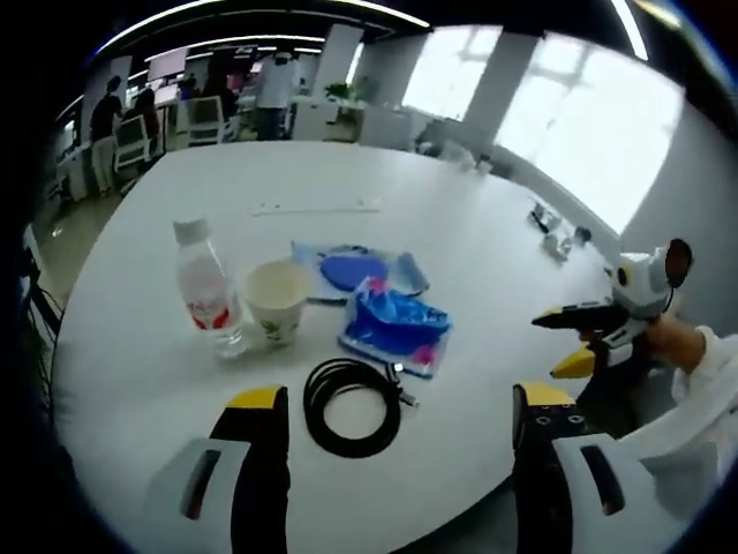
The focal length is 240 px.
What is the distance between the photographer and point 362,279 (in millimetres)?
375

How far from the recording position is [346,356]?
289mm

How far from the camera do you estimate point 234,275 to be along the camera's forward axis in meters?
0.316

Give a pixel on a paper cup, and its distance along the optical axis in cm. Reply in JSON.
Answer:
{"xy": [277, 300], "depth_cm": 23.5}

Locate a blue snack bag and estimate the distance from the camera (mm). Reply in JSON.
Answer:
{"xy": [392, 323], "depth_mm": 301}

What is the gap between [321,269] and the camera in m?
0.366

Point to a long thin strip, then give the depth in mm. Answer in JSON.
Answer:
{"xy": [317, 209], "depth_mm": 498}

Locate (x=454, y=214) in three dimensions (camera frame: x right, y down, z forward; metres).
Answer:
(0.184, -0.211, 0.691)

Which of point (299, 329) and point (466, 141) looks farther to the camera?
point (466, 141)

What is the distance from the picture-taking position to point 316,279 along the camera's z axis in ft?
1.167

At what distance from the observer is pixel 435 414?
0.867 ft

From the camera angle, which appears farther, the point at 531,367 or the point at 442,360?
the point at 531,367

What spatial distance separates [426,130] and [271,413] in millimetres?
2985

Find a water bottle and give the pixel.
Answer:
(204,286)

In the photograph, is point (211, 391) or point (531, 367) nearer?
point (211, 391)

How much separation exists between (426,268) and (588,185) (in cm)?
226.2

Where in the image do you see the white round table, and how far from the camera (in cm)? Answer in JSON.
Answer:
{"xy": [461, 231], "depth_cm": 62.2}

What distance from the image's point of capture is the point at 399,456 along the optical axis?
0.713 ft

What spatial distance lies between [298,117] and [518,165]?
8.450 feet

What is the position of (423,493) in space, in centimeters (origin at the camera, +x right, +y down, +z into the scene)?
(3.3, 22.2, 19.0)

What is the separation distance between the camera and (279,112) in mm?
1904

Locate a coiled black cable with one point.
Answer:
(352, 405)

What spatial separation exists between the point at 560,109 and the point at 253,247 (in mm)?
2833
